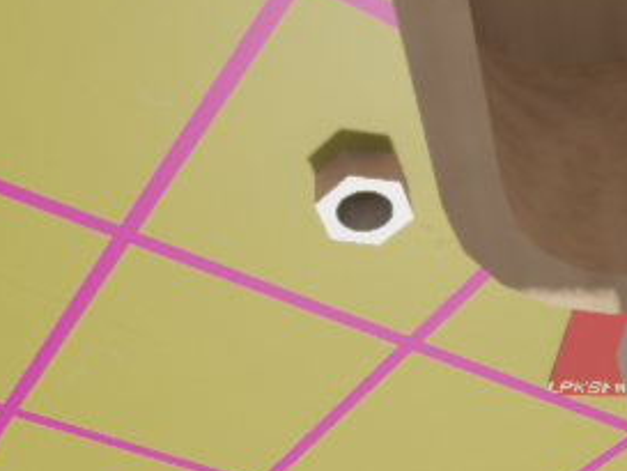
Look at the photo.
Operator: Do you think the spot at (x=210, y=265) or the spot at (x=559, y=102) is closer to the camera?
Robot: the spot at (x=559, y=102)
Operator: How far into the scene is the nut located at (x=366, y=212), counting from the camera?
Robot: 0.147 m
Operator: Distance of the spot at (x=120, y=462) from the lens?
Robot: 0.201 m
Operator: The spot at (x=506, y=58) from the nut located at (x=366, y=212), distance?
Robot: 0.034 m
